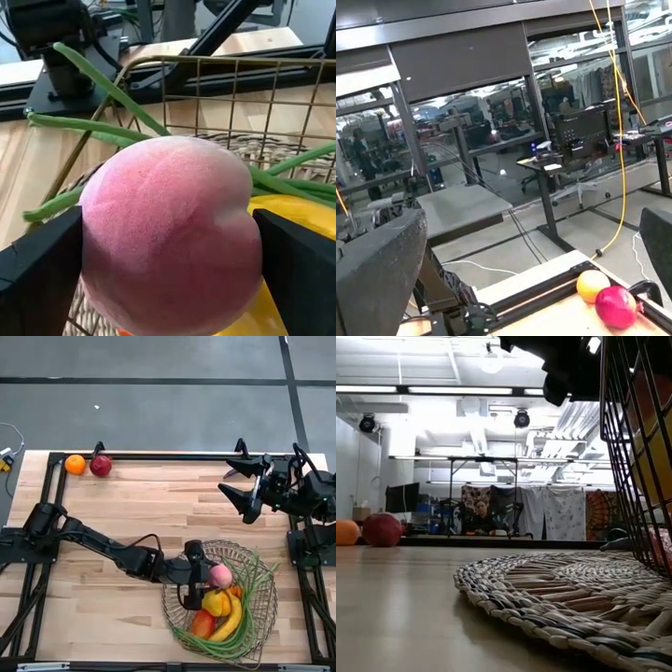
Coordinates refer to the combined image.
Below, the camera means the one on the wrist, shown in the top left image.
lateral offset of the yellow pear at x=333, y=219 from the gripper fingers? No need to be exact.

Right by 12 cm.

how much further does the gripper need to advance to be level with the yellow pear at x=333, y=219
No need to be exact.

Approximately 9 cm.

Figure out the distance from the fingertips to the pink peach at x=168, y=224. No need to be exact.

Approximately 3 cm.

